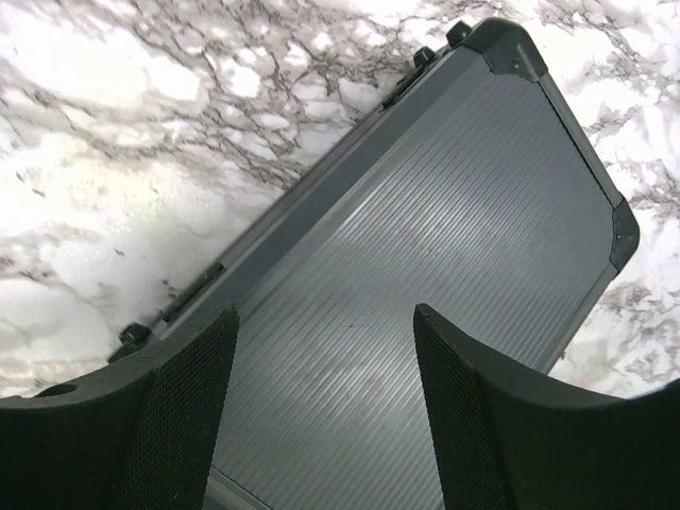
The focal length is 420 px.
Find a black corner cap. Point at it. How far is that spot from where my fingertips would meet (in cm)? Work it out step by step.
Where the fingertips would meet: at (324, 313), depth: about 14.9 cm
Black corner cap: at (506, 45), depth: about 25.2 cm
Forward = object depth - fingertip depth = 25.2 - 14.9 = 10.3 cm
Right of the fingertips: about 10.6 cm
Down from the fingertips: about -15.0 cm
Distance = sqrt(forward^2 + right^2 + down^2) = sqrt(10.3^2 + 10.6^2 + (-15.0)^2) = 21.1 cm
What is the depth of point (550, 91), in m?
0.271
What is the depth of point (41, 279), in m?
0.245
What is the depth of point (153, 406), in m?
0.083
